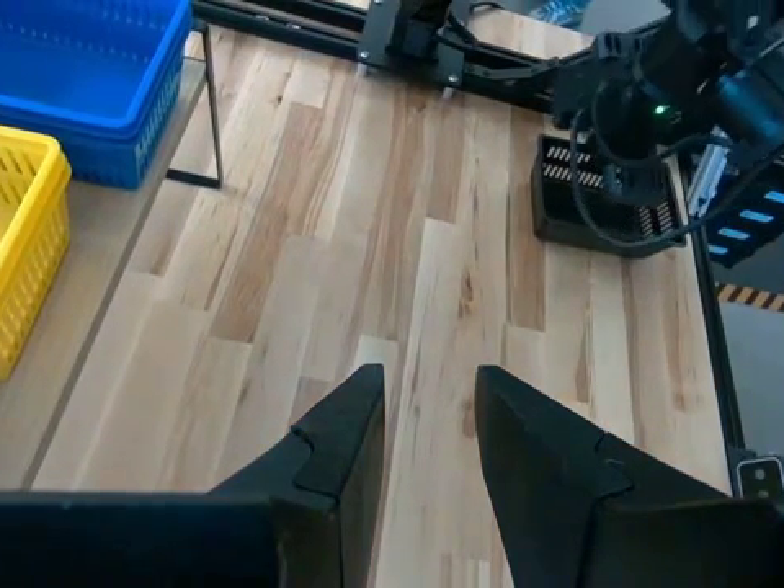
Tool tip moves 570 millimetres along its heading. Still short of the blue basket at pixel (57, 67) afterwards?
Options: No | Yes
No
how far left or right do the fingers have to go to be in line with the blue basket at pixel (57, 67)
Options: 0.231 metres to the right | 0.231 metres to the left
0.231 metres to the left
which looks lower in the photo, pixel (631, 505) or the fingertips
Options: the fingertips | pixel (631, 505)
pixel (631, 505)
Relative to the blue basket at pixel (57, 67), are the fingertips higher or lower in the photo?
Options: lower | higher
lower
